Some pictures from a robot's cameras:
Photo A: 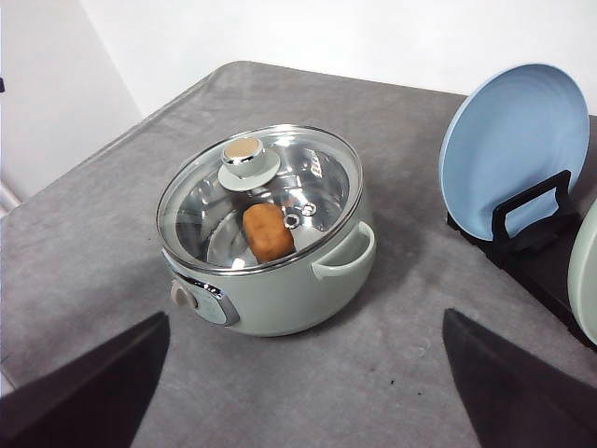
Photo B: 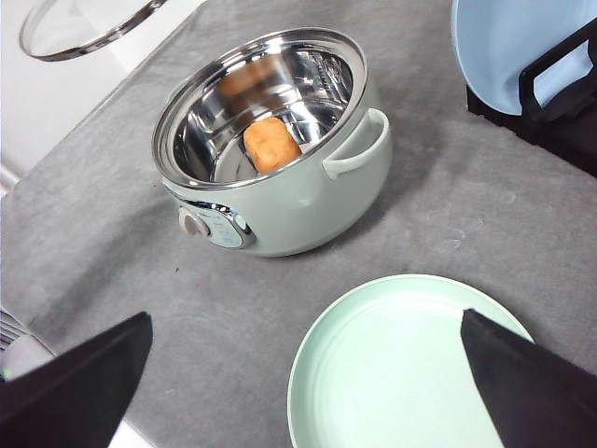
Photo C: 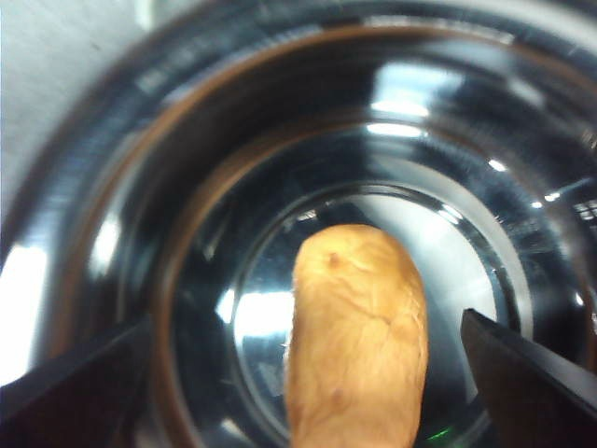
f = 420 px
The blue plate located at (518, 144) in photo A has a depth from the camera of 19.5 inches.
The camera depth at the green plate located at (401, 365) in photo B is 14.1 inches.
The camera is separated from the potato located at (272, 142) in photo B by 17.5 inches.
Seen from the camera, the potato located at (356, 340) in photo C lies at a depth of 5.4 inches.
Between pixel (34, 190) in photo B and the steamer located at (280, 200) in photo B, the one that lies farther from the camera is pixel (34, 190) in photo B.
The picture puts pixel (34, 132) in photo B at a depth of 54.4 inches.
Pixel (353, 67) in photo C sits 6.1 inches from the camera.
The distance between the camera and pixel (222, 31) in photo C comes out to 5.3 inches.
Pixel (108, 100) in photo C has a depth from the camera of 5.4 inches.
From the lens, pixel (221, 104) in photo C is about 5.9 inches away.
